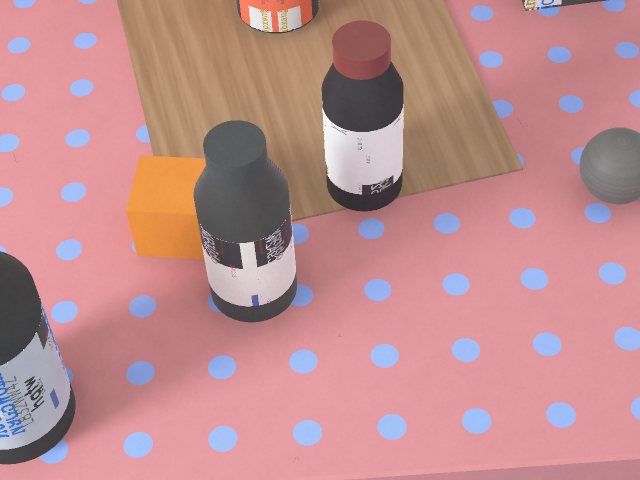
Camera distance of the spot at pixel (399, 192)? Answer: About 29.4 inches.
Compute the depth of the cube at (165, 207) in camera coordinates. Answer: It's about 27.4 inches away.
What depth does the camera see the ball at (612, 166) at? Answer: It's about 27.8 inches away.
How far from the cube at (165, 207) is the ball at (612, 166)? Answer: About 9.5 inches, straight-line.
distance camera the bottle at (245, 224) Answer: It's 25.0 inches away.
Depth to the spot at pixel (57, 260), please. Answer: The spot at pixel (57, 260) sits about 28.7 inches away.
How far does the spot at pixel (611, 152) lie from the point of view of this shot? Answer: The camera is 27.9 inches from the spot at pixel (611, 152).
